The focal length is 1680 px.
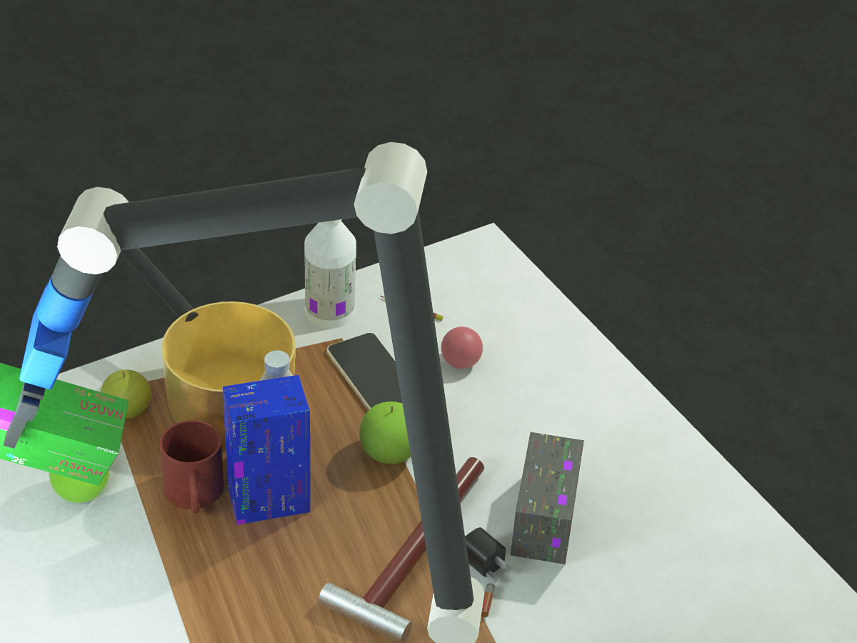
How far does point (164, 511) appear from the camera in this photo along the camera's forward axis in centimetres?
205.3

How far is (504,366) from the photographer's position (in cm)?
227.4

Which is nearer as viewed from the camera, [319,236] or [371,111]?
[319,236]

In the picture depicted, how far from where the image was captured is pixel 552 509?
197.8cm

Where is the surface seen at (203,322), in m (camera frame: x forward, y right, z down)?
(2.209, -0.296, 0.001)

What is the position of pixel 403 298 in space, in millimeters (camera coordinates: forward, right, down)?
(1468, -22, -20)

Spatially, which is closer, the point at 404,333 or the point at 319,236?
the point at 404,333

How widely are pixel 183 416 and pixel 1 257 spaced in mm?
1722

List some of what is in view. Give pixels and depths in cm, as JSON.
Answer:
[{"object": "pot", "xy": [211, 348], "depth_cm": 224.3}, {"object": "bottle", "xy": [330, 275], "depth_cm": 225.2}]

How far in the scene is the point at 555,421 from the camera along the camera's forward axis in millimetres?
2201

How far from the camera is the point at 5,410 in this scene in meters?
1.624

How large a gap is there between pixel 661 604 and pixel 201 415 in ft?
2.021

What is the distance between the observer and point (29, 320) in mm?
3566

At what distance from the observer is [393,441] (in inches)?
81.89

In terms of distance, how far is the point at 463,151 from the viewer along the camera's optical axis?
408.9cm

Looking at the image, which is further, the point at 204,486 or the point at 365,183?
the point at 204,486

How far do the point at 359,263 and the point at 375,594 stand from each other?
1874mm

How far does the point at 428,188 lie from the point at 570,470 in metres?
2.014
